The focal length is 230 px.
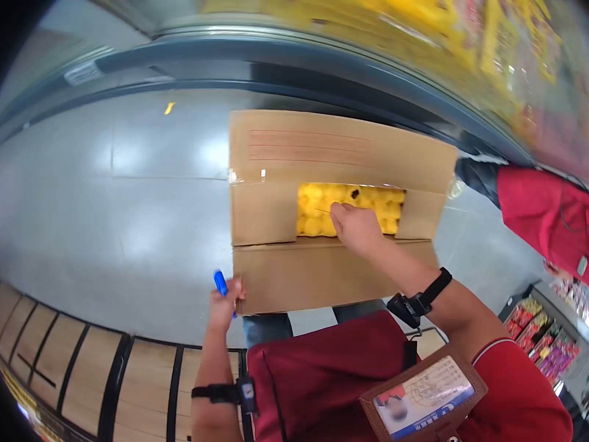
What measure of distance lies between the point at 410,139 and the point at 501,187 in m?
0.357

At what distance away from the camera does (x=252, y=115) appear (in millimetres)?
430

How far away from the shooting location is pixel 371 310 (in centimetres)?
50.8

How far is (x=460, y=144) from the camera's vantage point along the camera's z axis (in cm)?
61.0

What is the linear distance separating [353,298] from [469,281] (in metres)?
1.610

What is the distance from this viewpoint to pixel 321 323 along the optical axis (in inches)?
53.25

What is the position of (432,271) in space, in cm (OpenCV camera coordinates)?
(22.1, 8.0, 31.0)

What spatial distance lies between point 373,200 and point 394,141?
190 mm

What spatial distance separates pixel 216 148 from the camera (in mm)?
785

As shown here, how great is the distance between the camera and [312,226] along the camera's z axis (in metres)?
0.579

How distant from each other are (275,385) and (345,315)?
27.2cm

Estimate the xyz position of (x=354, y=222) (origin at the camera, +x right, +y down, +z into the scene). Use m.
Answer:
(0.101, 0.003, 0.374)

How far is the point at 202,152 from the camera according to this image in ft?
2.582

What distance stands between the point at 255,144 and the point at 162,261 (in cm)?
82.5

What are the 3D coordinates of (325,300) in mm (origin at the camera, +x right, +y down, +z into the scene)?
(68, 180, 489)

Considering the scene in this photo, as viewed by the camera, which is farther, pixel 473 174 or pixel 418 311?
pixel 473 174

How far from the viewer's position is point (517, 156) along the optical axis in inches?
16.67

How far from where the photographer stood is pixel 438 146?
47.6 centimetres

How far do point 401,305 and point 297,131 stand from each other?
15.53 inches
